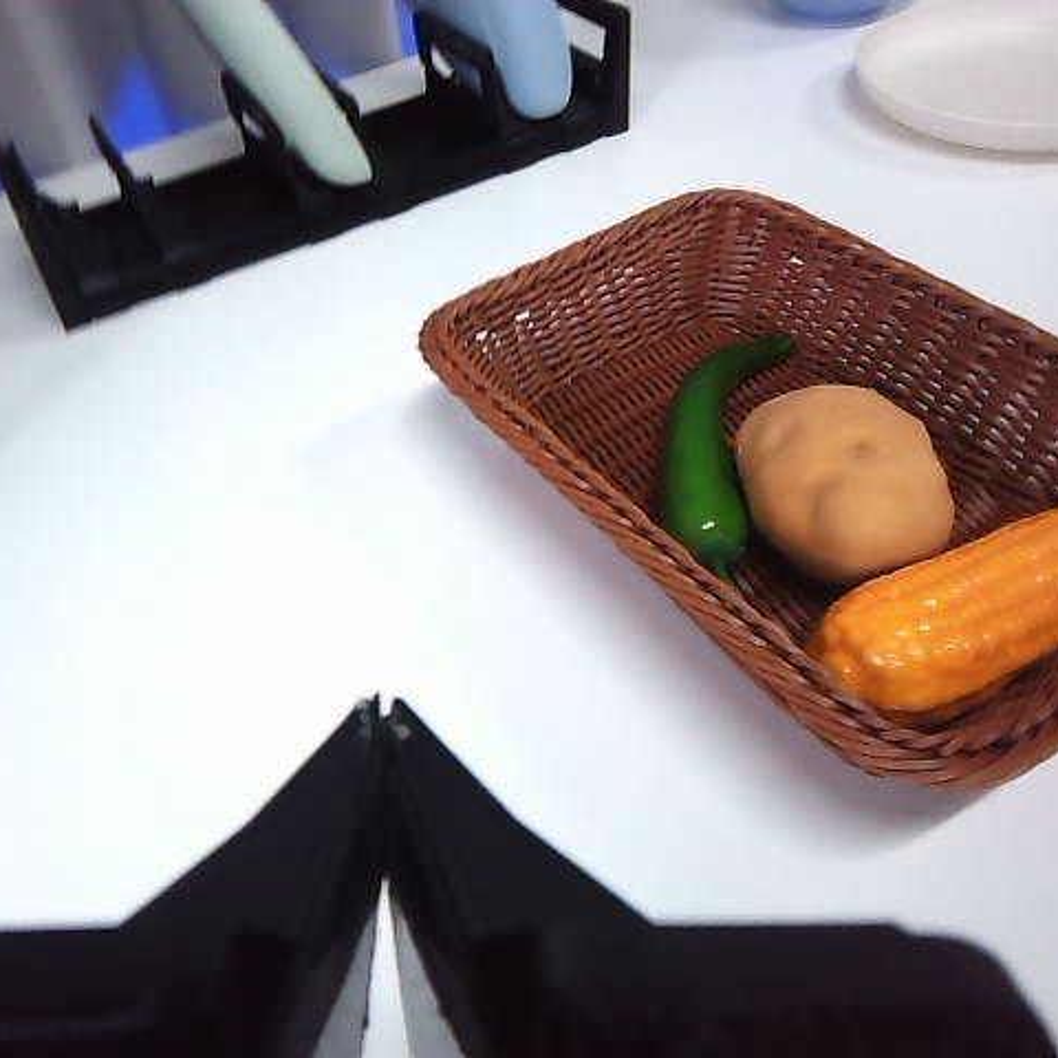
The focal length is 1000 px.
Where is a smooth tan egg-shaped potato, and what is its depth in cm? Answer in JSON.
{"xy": [840, 481], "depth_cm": 34.1}
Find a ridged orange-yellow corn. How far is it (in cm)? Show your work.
Position in the image: (953, 622)
Edges: (930, 558), (987, 697)
Size in the image = √((987 - 930)² + (697 - 558)²) = 150 px
Physical size ≈ 4.6 cm
Depth = focal length × physical size / size in the image = 1000 × 4.6 / 150 = 30.7 cm
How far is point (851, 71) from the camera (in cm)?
69.7
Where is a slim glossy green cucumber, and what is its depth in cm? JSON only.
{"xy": [706, 463], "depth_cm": 39.5}
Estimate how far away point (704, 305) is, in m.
0.520
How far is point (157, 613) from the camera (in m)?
0.444
